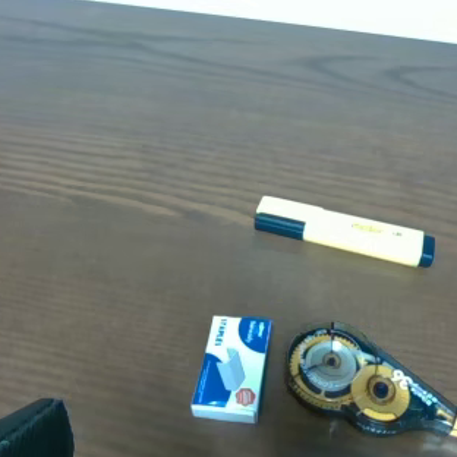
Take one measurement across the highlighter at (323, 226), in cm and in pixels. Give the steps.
True size ~ 11.7 cm
Edge pixels: (256, 211), (434, 252)
Size in pixels = sqrt((434 - 256)**2 + (252 - 211)**2) = 183 px
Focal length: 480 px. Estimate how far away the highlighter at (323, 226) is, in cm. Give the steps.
Depth = focal length * true size / size in pixels = 480 * 11.7 / 183 = 30.7 cm
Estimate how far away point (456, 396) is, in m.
0.244
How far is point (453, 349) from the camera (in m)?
0.263
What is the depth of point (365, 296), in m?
0.285
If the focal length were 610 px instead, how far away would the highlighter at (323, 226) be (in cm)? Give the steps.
Depth = focal length * true size / size in pixels = 610 * 11.7 / 183 = 39.0 cm
